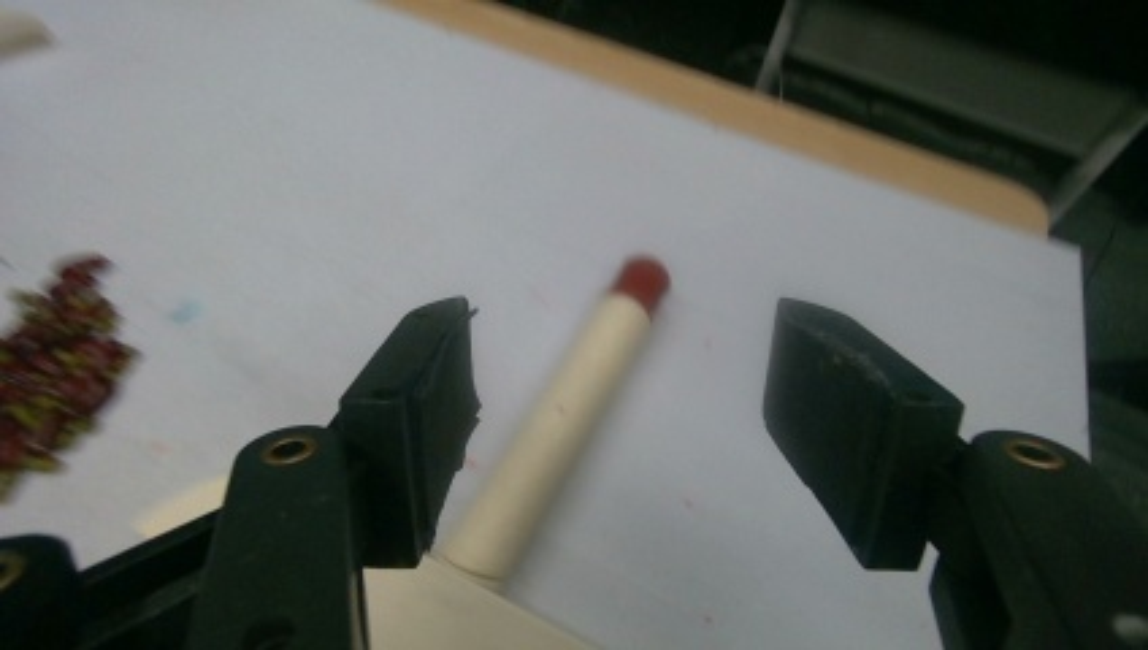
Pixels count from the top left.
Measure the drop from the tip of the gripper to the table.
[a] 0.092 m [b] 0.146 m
a

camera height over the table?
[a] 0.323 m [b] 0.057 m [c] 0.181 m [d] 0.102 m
c

